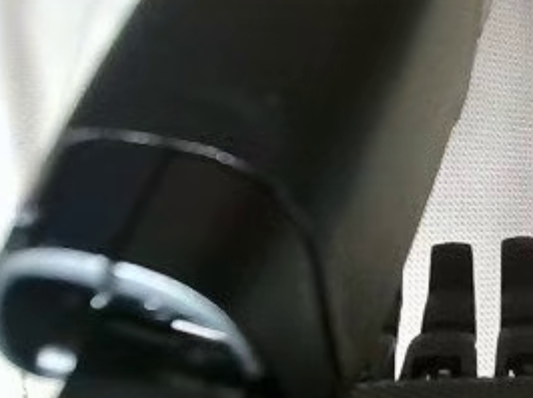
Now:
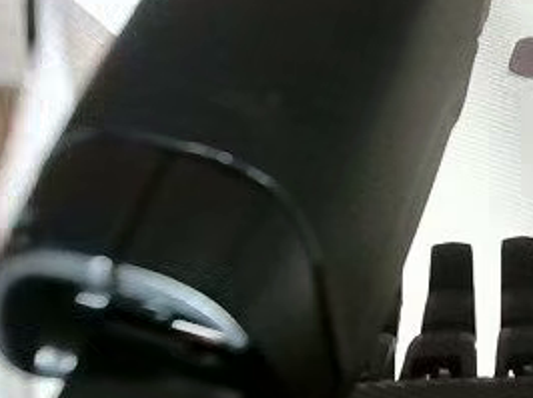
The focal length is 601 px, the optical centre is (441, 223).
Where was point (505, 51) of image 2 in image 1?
out of view
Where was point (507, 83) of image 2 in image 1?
out of view
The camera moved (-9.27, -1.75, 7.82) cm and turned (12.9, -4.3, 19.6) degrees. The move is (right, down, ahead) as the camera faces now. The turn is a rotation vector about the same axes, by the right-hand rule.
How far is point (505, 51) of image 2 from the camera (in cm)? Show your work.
In image 1: out of view, so can't triangulate
Depth ≈ 33.0 cm
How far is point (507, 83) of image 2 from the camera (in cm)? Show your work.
In image 1: out of view, so can't triangulate
Depth ≈ 32.5 cm
